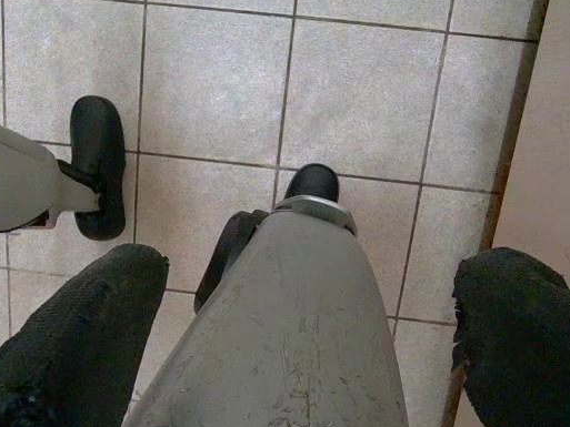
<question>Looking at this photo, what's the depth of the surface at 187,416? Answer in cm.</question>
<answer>10.2 cm</answer>
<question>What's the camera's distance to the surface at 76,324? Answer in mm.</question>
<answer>67 mm</answer>
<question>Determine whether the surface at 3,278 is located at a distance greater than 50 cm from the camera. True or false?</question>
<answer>True</answer>
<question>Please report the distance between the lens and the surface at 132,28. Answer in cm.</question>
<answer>57.3 cm</answer>
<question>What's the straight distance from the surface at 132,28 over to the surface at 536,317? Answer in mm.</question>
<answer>609 mm</answer>
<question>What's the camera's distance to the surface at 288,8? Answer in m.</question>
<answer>0.558 m</answer>
